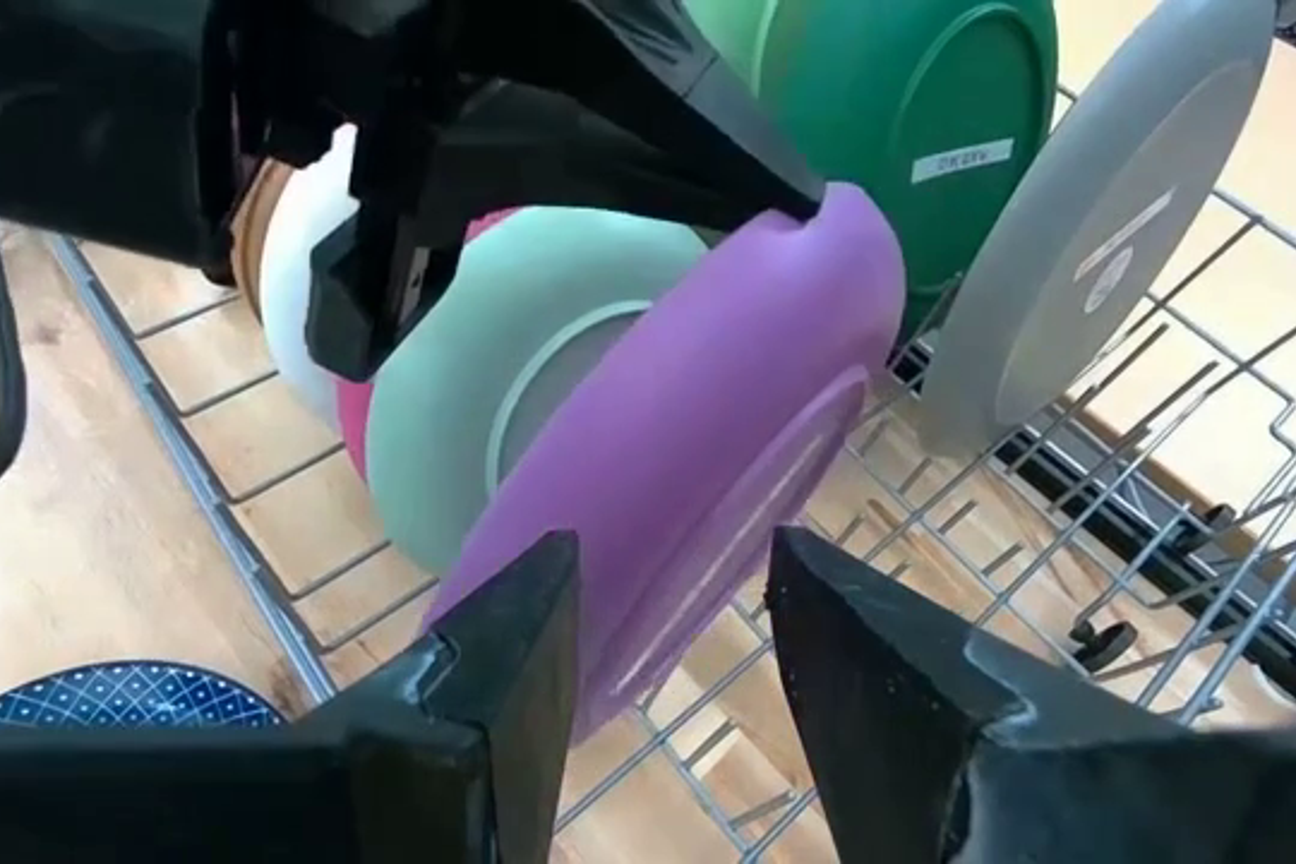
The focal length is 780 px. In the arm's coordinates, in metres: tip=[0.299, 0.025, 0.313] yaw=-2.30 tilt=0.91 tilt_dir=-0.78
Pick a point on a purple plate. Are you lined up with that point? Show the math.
Purple plate: pixel (673, 490)
Going straight down, the gripper lands at: (592, 800)
Error right in the image: about 0.001 m
Error up in the image: about 0.020 m
Image right, in the arm's axes = (cos(yaw), sin(yaw)) = (cos(-2.30), sin(-2.30)) = (-0.666, -0.746)
Image up, in the arm's axes = (-sin(yaw), cos(yaw)) = (0.746, -0.666)
Move = error right * image right + error up * image up = 0.001 * (-0.666, -0.746) + 0.020 * (0.746, -0.666) = (0.014, -0.014) m
New position = tip + move = (0.299, 0.025) + (0.014, -0.014) = (0.313, 0.011) m
Length of the move = sqrt(0.014^2 + (-0.014)^2) = 0.01980 m
Lined up (within 0.02 m)? 0.01980 < 0.02, so yes
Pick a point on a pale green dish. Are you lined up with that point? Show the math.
Pale green dish: pixel (495, 361)
Going straight down, the gripper lands at: (592, 800)
Error right in the image: about -0.046 m
Error up in the image: about 0.133 m
Image right, in the arm's axes = (cos(yaw), sin(yaw)) = (cos(-2.30), sin(-2.30)) = (-0.666, -0.746)
Image up, in the arm's axes = (-sin(yaw), cos(yaw)) = (0.746, -0.666)
Move = error right * image right + error up * image up = -0.046 * (-0.666, -0.746) + 0.133 * (0.746, -0.666) = (0.130, -0.054) m
New position = tip + move = (0.299, 0.025) + (0.130, -0.054) = (0.429, -0.029) m
Length of the move = sqrt(0.130^2 + (-0.054)^2) = 0.141 m
Lined up (within 0.02 m)? 0.141 >= 0.02, so no
